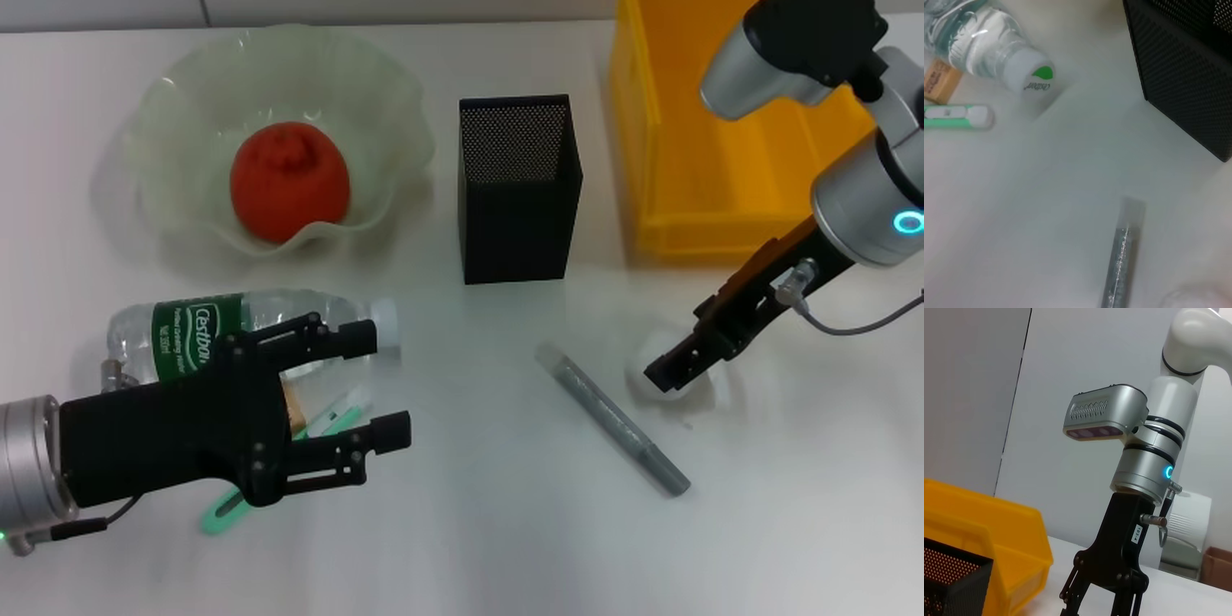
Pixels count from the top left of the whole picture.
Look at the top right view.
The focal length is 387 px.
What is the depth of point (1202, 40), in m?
0.268
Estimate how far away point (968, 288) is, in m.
0.246
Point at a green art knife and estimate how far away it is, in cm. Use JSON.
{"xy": [949, 115], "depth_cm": 28.6}
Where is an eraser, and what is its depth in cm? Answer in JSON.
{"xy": [934, 79], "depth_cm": 29.8}
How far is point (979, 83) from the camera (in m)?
0.298
